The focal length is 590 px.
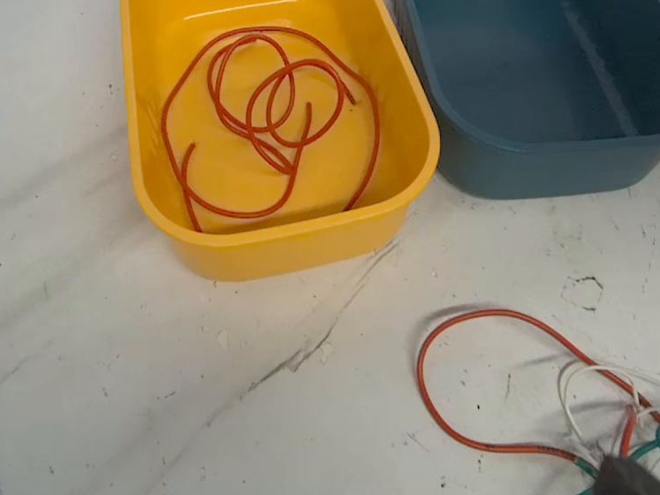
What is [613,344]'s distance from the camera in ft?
1.106

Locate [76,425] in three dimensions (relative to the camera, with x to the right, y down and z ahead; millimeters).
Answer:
(-127, 81, 307)

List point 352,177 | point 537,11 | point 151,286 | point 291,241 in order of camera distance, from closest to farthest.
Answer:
point 291,241
point 151,286
point 352,177
point 537,11

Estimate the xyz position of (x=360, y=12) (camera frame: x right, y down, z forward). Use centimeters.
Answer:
(2.0, -15.2, 39.5)

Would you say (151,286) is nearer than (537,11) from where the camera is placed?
Yes

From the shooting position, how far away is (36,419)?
0.308 m

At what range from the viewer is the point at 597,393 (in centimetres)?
32.5

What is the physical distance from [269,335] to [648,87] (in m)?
0.284

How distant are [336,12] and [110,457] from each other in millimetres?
312

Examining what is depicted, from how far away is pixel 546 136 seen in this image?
39.9 centimetres

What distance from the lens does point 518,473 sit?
1.004 feet

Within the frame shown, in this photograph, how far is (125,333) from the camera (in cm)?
32.9

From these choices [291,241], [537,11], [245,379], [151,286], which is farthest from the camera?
[537,11]

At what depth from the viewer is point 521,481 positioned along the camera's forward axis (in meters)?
0.305

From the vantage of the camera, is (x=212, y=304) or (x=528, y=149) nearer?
(x=528, y=149)

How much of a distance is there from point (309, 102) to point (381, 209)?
0.136m

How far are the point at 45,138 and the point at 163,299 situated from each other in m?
0.145

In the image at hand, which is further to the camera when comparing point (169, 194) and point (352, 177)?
point (352, 177)

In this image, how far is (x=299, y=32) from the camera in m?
0.429

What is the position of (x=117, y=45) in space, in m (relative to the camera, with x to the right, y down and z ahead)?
(-0.163, -0.144, 0.430)

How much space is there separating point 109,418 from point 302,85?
0.761 feet

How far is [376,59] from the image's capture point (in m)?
0.379

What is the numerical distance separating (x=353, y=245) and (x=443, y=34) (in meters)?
0.202
